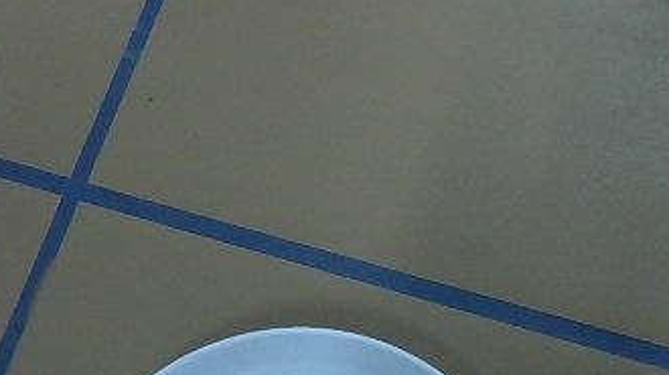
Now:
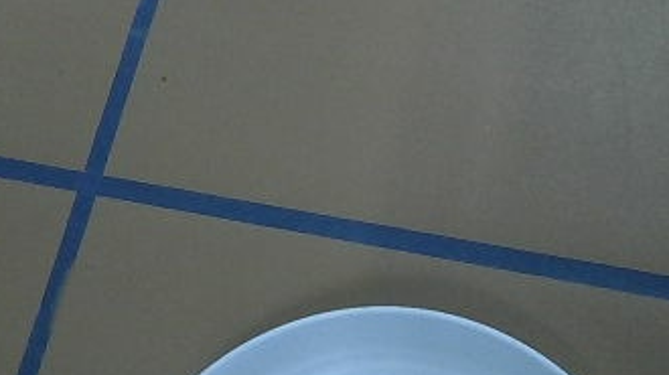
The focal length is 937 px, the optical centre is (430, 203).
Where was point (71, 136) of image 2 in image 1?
[61, 144]
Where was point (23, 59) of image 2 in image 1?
[24, 69]
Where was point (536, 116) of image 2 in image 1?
[480, 167]
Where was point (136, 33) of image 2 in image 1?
[129, 55]
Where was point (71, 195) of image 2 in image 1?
[56, 199]
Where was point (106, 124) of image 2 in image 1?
[94, 137]
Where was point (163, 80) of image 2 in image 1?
[149, 100]
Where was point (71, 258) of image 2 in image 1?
[51, 256]
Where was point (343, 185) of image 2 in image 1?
[302, 213]
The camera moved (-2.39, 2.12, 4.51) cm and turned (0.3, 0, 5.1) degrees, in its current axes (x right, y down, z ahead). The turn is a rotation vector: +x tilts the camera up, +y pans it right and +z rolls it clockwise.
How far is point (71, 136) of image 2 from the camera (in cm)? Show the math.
In image 1: (61, 144)
Lens distortion: small
Without the rotation = (61, 144) rotated by (-0.3, 0, -5.1) degrees = (58, 182)
Parallax in y = 182 - 136 = 46 px
Pixels from centre = 182 - 203 = -21 px
Depth = (focal length · move down - pixels from centre · move ahead) / parallax = (937 · 2.12 - (-21) · 4.51) / 46 = (1986.44 - (-94.71)) / 46 = 2081.15 / 46 = 45.2 cm
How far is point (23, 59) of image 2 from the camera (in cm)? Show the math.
In image 1: (24, 69)
Lens distortion: small
Without the rotation = (24, 69) rotated by (-0.3, 0, -5.1) degrees = (14, 111)
Parallax in y = 111 - 59 = 52 px
Pixels from centre = 111 - 203 = -92 px
Depth = (focal length · move down - pixels from centre · move ahead) / parallax = (937 · 2.12 - (-92) · 4.51) / 52 = (1986.44 - (-414.92)) / 52 = 2401.36 / 52 = 46.2 cm
